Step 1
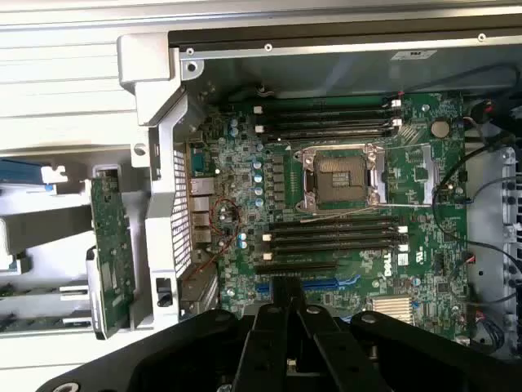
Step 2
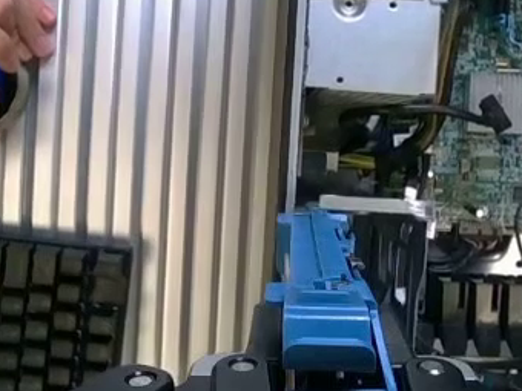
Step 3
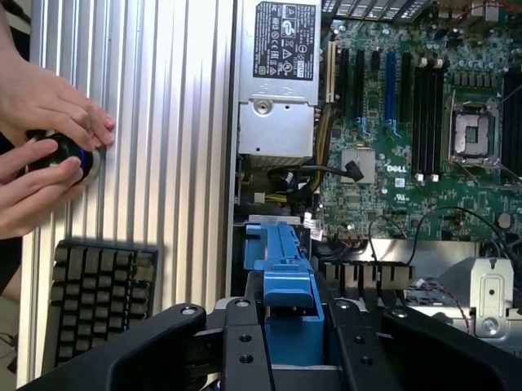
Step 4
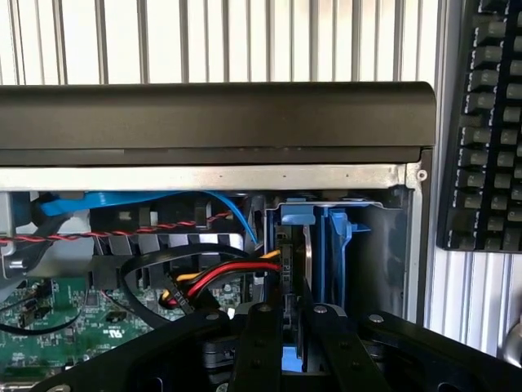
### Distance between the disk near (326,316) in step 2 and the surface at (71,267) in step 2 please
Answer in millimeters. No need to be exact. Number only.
331

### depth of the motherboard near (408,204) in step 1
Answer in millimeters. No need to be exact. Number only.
360

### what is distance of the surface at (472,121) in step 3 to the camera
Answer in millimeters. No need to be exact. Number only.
426

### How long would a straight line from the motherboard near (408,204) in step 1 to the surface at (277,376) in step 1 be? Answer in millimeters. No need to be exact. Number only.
334

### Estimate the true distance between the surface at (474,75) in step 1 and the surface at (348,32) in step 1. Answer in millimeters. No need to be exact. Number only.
180

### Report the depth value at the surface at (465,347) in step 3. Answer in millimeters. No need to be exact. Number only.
83

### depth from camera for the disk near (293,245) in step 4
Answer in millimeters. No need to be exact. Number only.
166

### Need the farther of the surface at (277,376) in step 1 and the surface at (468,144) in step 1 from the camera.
surface at (468,144) in step 1

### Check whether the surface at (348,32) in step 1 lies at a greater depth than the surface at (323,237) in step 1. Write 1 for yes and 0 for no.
0

